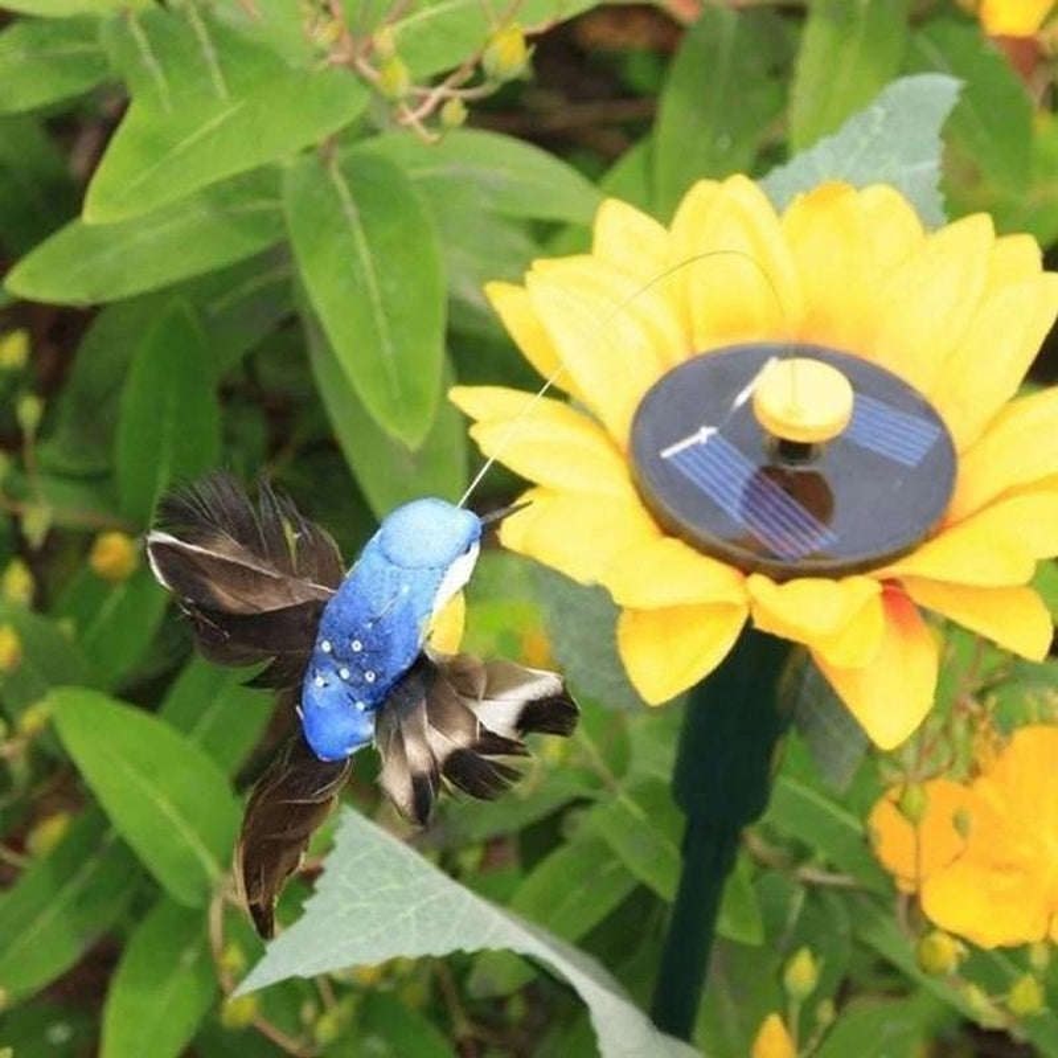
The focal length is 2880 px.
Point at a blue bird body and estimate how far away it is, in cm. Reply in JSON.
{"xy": [384, 620], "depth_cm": 73.9}
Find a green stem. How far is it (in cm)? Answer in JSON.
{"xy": [716, 807], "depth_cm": 95.0}
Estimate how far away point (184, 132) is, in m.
1.155
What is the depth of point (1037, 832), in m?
0.981
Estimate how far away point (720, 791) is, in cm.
94.3
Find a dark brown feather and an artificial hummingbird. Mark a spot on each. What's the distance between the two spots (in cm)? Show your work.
Dark brown feather: at (282, 824), depth ≈ 79.0 cm
Artificial hummingbird: at (345, 660), depth ≈ 75.4 cm
Gap in the image plane ≈ 5.1 cm
Depth gap = 79.0 − 75.4 = 3.6 cm
Straight-line distance = √(gap in the image plane² + depth gap²) = √(5.1² + 3.6²) = 6.2 cm
